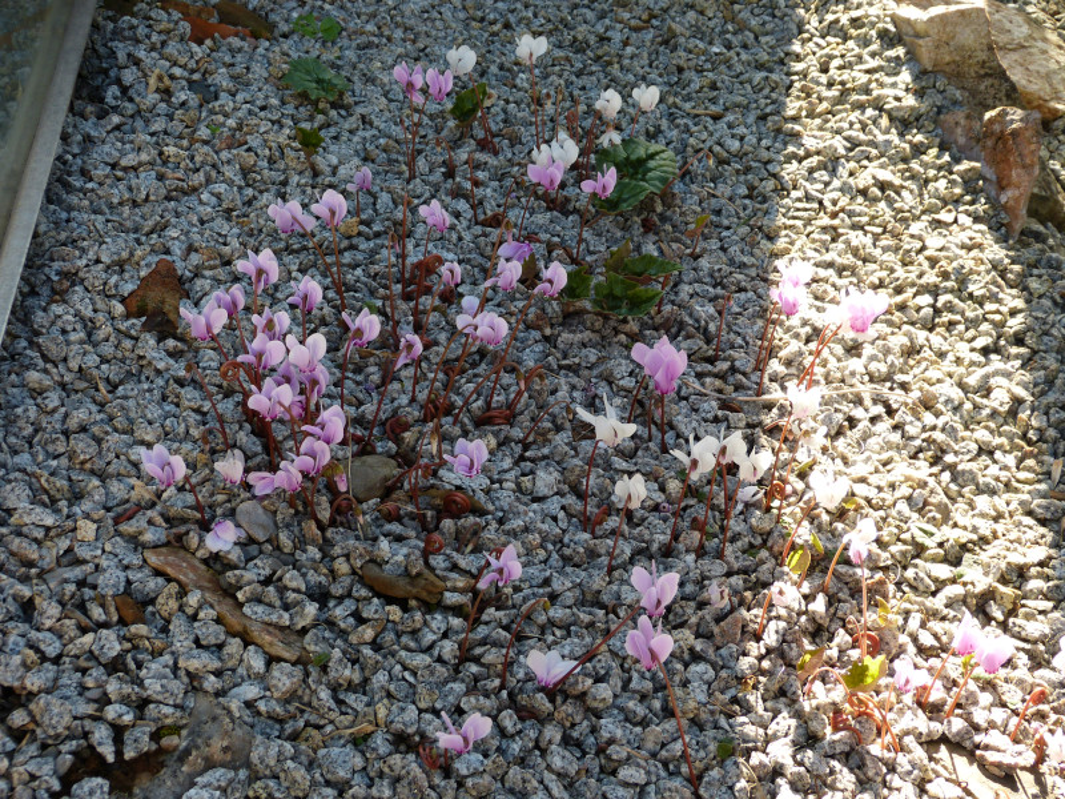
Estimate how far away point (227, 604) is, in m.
0.898
